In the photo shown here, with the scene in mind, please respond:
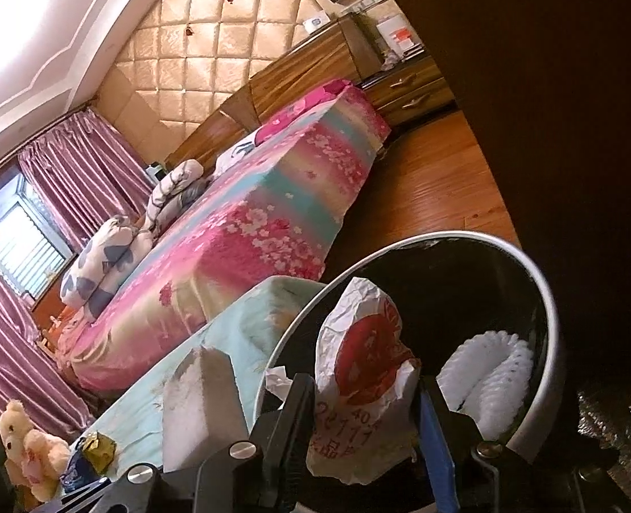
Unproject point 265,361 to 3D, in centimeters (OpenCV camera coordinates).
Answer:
(-4.3, 8.7, 28.3)

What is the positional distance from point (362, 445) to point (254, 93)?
2.472 m

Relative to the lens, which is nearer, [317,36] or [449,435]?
[449,435]

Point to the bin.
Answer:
(551,335)

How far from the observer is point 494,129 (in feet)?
0.800

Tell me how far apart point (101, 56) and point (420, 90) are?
2.510 meters

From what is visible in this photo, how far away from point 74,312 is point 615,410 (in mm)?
2558

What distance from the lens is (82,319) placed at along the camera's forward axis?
172.9 cm

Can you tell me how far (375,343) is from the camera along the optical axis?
0.380ft

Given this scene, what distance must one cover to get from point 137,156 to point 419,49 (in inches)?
101.17

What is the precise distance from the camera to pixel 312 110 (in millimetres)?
1733

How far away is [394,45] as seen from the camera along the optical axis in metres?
1.744

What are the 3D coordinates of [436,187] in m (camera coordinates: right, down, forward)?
(0.440, -0.262, 1.231)

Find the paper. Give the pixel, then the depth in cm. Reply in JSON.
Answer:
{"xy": [365, 358], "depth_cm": 11.4}

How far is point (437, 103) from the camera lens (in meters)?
1.753

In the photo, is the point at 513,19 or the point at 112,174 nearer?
the point at 513,19

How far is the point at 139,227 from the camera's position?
1.956 metres

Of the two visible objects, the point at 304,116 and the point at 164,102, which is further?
the point at 164,102

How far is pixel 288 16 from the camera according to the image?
1917mm
